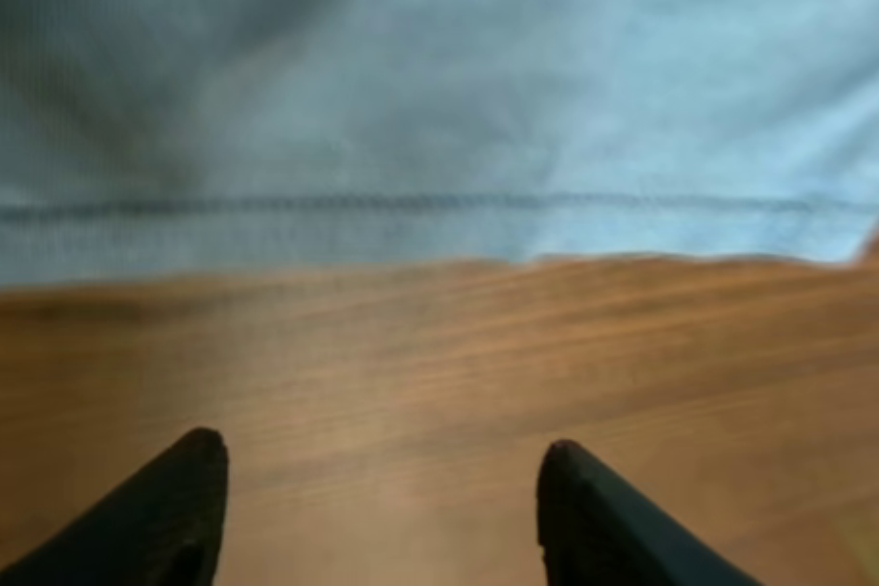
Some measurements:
[request] How far above or below the gripper's pointing line is the fabric at (160, 81) in the wrist camera image? Answer in a sentence.
[reply] The up/down offset of the fabric at (160, 81) from the tool axis, in the tool frame, is 0.05 m up.
[request] Left or right of the claw is the fabric at (160, 81)? Tell me briefly.
[reply] Measured against the claw, the fabric at (160, 81) lies left.
[request] Depth of the fabric at (160, 81) from the viewer? Answer in a sentence.
[reply] The distance from the camera to the fabric at (160, 81) is 0.10 m.
